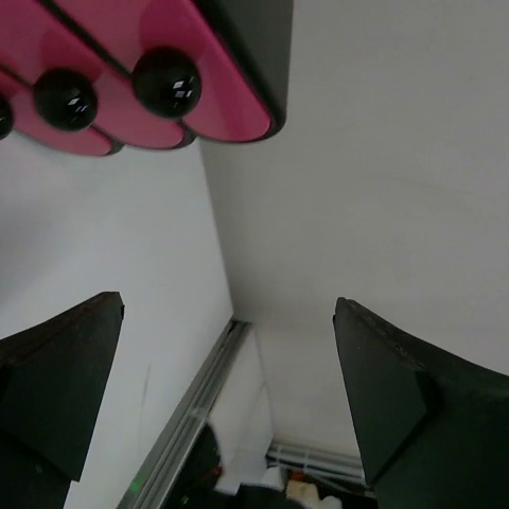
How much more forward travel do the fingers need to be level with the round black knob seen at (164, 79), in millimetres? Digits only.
88
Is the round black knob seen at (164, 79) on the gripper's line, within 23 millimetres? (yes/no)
no
